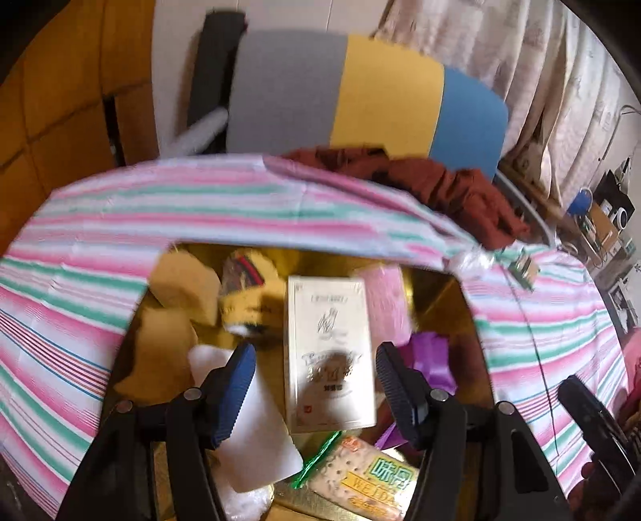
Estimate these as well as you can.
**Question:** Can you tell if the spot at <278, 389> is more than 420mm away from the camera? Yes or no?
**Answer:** No

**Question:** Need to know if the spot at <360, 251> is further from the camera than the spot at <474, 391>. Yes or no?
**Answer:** Yes

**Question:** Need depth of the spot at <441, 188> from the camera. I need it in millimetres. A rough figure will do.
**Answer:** Maybe 357mm.

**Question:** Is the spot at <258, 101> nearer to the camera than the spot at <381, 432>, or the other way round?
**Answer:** The spot at <381, 432> is closer to the camera.

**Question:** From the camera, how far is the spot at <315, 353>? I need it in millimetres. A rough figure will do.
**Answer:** 142mm.

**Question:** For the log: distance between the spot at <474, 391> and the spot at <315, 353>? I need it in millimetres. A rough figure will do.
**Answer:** That's roughly 139mm.

